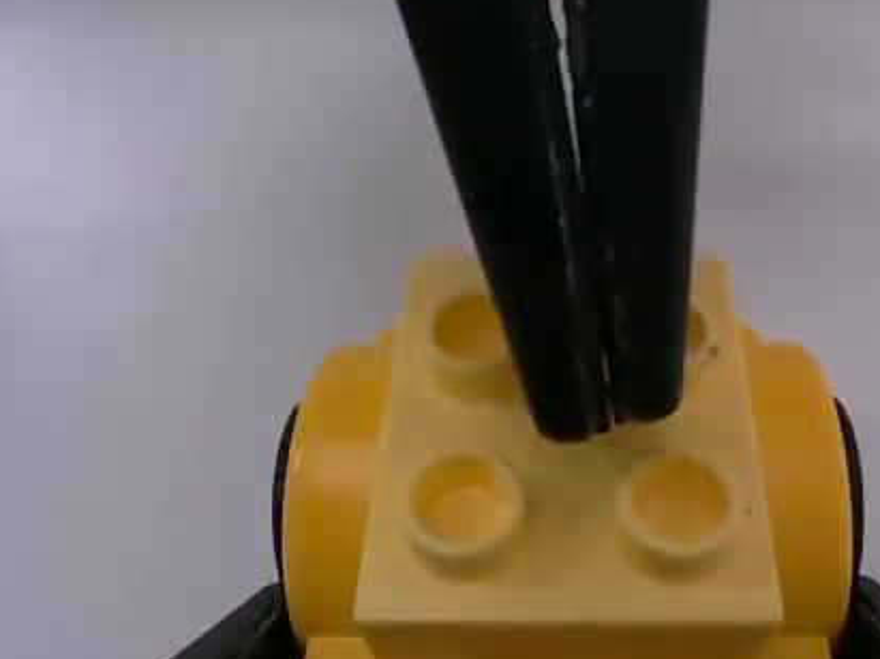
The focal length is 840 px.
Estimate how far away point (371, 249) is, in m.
0.147
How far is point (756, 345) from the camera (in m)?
0.090
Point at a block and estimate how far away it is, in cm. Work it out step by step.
Position in the image: (609, 563)
Opposite edges: (377, 472), (760, 477)
Size in pixels = sqrt((760 - 377)^2 + (477 - 472)^2) = 383 px
Real size ≈ 3.1 cm
Depth = focal length * real size / size in pixels = 840 * 3.1 / 383 = 6.8 cm
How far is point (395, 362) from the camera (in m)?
0.077
